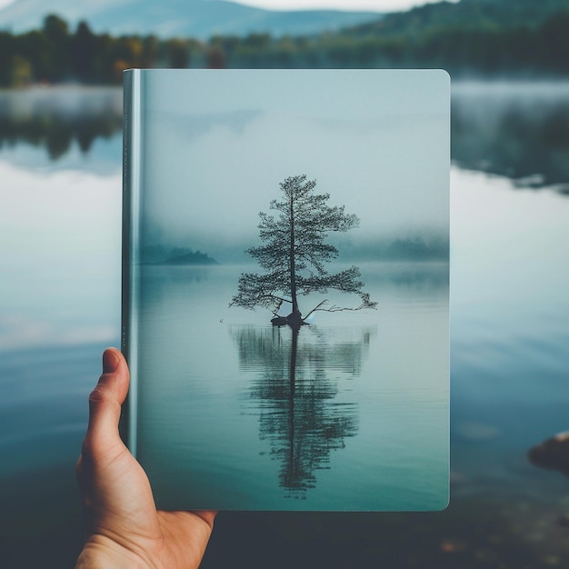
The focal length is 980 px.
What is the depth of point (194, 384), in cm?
47.7
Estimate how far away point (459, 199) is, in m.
0.578
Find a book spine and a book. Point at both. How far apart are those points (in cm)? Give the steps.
Book spine: pixel (131, 241), depth ≈ 47.5 cm
Book: pixel (288, 288), depth ≈ 47.9 cm
Offset across the image ≈ 7.9 cm
Depth offset = 47.9 − 47.5 = 0.4 cm
Straight-line distance = √(offset across the image² + depth offset²) = √(7.9² + 0.4²) = 7.9 cm
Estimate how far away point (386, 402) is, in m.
0.476
